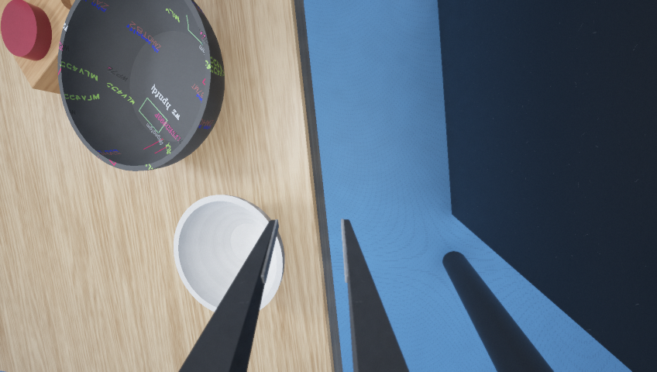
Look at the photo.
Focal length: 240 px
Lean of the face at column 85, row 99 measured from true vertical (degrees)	17
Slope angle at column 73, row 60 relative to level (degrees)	82
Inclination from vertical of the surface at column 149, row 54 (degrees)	90
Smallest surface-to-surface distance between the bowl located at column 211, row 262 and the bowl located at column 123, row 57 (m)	0.03
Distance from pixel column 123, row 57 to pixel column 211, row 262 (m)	0.19
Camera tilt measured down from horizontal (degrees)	75
